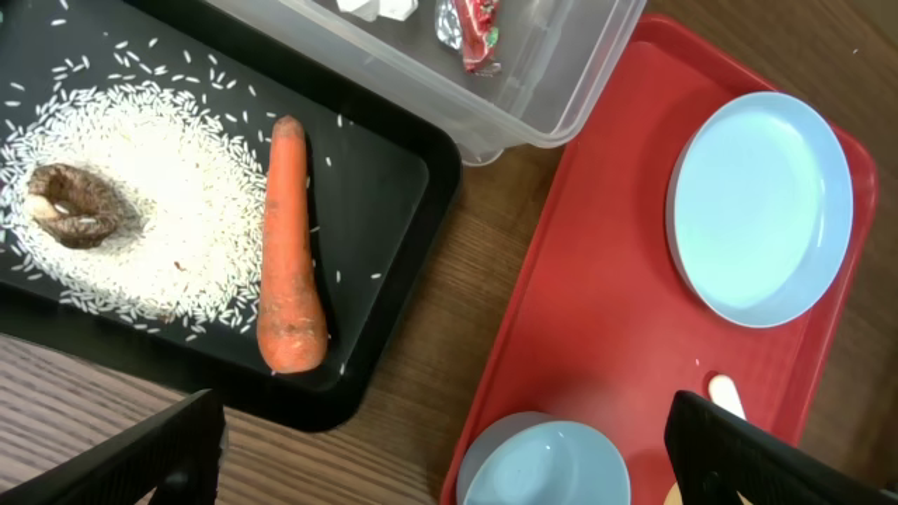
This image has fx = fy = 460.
Q: A stop to keep the carrot from being shoved away by the gripper should go on which side of the carrot, right or left, in the camera's view? Return JSON.
A: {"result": "left"}
Q: Hit the carrot sideways toward the farthest side edge of the frame. Which way is that, left or right? Return JSON.
A: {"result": "right"}
